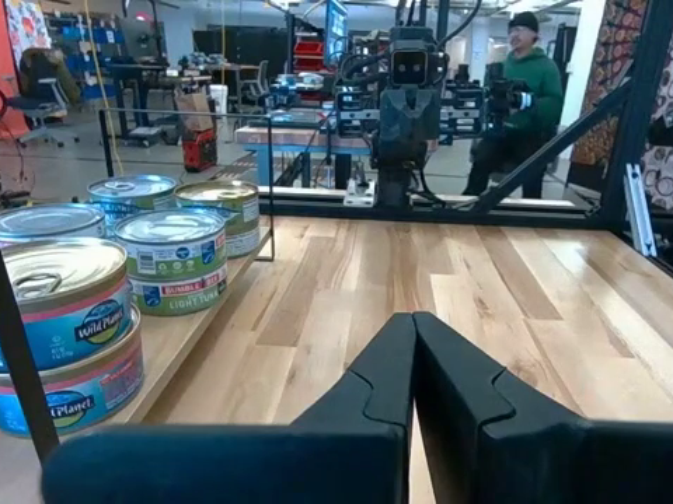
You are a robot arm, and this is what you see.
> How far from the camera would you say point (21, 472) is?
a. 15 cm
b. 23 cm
b
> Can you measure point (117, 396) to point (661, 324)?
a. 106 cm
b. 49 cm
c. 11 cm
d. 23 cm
b
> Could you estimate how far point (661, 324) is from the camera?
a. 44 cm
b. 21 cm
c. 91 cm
a
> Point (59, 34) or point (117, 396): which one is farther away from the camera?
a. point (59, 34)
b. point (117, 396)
a
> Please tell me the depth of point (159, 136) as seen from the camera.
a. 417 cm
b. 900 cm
a
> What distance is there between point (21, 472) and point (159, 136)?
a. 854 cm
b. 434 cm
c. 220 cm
b
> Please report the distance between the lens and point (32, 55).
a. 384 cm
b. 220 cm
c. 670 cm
a
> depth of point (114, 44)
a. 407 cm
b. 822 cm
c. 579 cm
a
